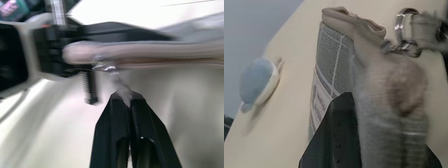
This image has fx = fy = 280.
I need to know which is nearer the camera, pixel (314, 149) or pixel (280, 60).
I'd say pixel (314, 149).
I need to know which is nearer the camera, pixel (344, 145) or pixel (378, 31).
I'd say pixel (344, 145).
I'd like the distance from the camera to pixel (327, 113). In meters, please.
0.077 meters.
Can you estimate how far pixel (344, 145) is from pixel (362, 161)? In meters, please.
Estimated: 0.006 meters.
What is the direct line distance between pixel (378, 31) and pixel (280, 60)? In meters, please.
approx 0.519 meters
